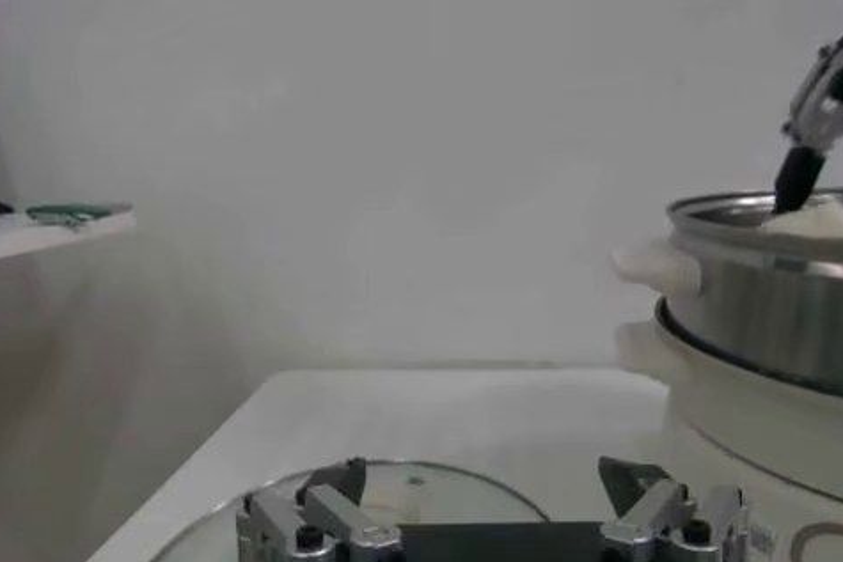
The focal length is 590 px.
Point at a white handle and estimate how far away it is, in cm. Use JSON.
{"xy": [648, 357], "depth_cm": 36.8}
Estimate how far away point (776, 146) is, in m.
0.613
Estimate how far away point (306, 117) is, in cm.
65.0
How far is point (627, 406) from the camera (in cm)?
60.2
